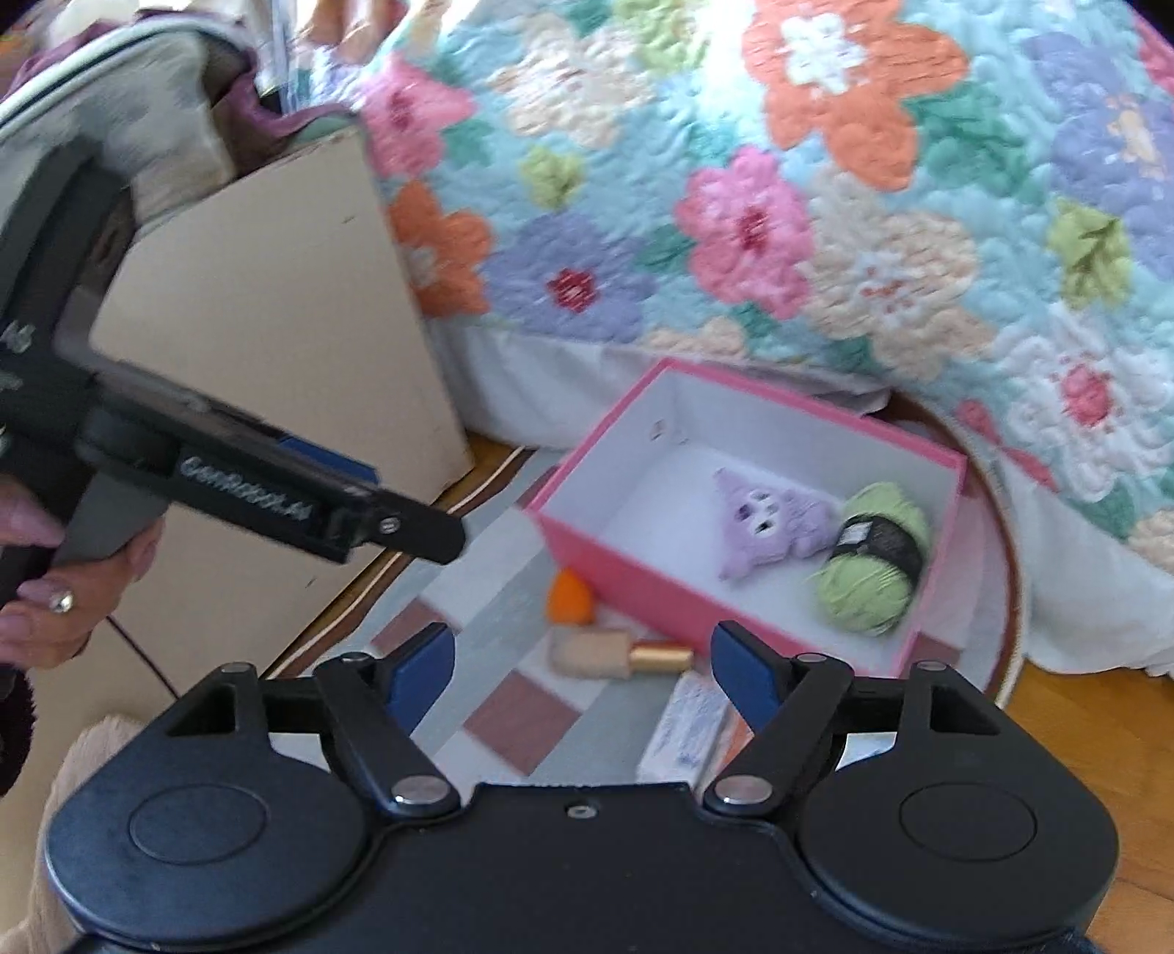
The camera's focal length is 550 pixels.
Let me know the depth of the pink box. Answer in a sentence.
Its depth is about 52.5 centimeters.
How far is the pink box at (629, 511) away from the purple plush toy at (768, 525)? Answer in a sentence.
My estimate is 13.8 centimeters.
The orange sponge — how wide is it in reality? Tell me briefly.
Probably around 3.7 centimeters.
What is the distance between the camera and the purple plush toy? Tell me briefly.
Maybe 44.5 centimeters.
From the orange sponge at (569, 601), how far is the yarn at (866, 584)? Tell me briefly.
Close to 23.2 centimeters.
What's the depth of the orange sponge in this frame? Answer in a sentence.
The camera is 43.5 centimeters from the orange sponge.
